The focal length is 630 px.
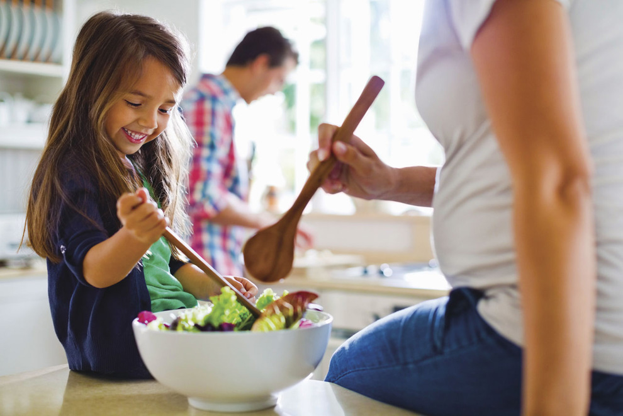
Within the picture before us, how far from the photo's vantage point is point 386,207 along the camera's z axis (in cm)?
319

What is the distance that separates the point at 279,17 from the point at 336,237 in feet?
4.43

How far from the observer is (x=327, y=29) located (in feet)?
11.4

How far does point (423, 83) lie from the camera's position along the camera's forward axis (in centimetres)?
67

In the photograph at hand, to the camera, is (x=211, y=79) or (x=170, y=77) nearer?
(x=170, y=77)

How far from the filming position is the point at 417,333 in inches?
27.1

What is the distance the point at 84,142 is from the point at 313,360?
550 mm

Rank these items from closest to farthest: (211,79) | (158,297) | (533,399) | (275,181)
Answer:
(533,399) < (158,297) < (211,79) < (275,181)

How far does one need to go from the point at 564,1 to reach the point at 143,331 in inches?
21.0

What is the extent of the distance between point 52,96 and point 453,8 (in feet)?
10.2

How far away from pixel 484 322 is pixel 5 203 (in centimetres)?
306

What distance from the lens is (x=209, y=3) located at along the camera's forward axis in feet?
12.0

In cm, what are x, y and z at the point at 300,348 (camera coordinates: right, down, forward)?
(-1, 16, 71)

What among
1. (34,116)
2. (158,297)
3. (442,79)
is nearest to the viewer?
(442,79)

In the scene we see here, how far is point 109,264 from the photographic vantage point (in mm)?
832

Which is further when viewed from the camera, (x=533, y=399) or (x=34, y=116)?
(x=34, y=116)

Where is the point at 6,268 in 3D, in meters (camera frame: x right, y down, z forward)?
(-1.37, 0.27, 2.82)

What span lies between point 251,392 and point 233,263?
5.95ft

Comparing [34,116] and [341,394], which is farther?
[34,116]

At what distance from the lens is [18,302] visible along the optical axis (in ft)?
8.89

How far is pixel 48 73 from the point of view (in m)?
3.20

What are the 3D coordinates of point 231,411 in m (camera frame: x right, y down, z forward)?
(-0.09, 0.24, 0.73)

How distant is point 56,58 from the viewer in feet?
10.7
